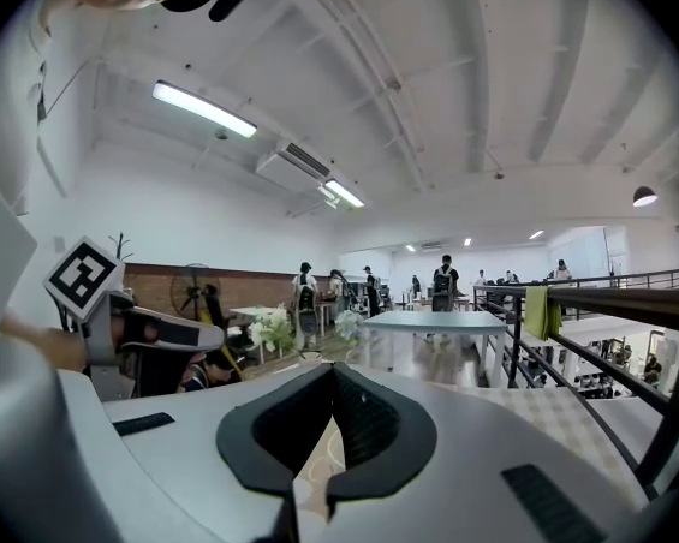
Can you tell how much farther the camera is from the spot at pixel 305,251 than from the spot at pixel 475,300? Approx. 1.26 m
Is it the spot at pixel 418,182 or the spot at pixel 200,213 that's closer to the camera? The spot at pixel 200,213
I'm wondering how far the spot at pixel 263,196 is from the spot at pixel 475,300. Approx. 4.71 m
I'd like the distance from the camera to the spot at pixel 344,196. Approx. 3.30 m
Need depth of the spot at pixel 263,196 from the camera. Approx. 3.38 m
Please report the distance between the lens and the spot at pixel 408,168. Approx. 3.30 m
